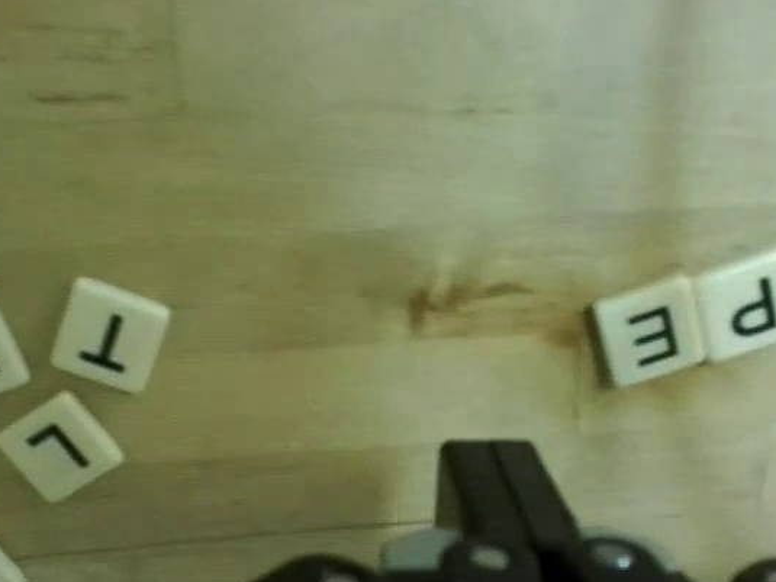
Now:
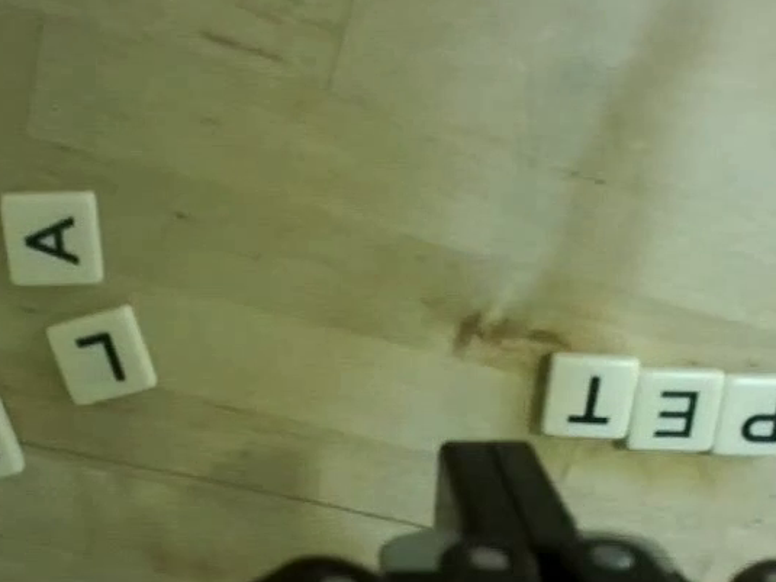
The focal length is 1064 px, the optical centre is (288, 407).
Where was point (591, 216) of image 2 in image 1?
[505, 150]
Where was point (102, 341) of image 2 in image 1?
[52, 434]
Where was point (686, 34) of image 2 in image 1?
out of view
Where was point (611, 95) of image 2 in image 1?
[480, 16]
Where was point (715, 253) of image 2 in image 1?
[655, 143]
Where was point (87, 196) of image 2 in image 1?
out of view
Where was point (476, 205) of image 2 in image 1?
[379, 178]
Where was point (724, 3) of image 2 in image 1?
out of view
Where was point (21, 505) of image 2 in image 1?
out of view
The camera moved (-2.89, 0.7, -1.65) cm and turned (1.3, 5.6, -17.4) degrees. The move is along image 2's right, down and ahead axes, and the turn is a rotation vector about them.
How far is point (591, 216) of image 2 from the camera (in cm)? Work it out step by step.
Same point in image 1: (505, 150)
Lens distortion: small
With the camera's turn undone = (505, 150) rotated by (-1.3, -5.6, 17.4) degrees = (461, 239)
Shift in x = 461 - 591 = -130 px
Pixels from centre = 461 - 288 = 173 px
Depth = (focal length * move right - pixels from centre * move ahead) / shift = (1064 * (-2.89) - 173 * (-1.65)) / (-130) = (-3074.96 - (-285.45)) / (-130) = -2789.51 / (-130) = 21.5 cm
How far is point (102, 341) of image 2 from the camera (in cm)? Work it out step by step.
Same point in image 1: (52, 434)
Lens distortion: small
With the camera's turn undone = (52, 434) rotated by (-1.3, -5.6, 17.4) degrees = (-59, 369)
Shift in x = -59 - 102 = -161 px
Pixels from centre = -59 - 288 = -347 px
Depth = (focal length * move right - pixels from centre * move ahead) / shift = (1064 * (-2.89) - (-347) * (-1.65)) / (-161) = (-3074.96 - 572.55) / (-161) = -3647.51 / (-161) = 22.7 cm
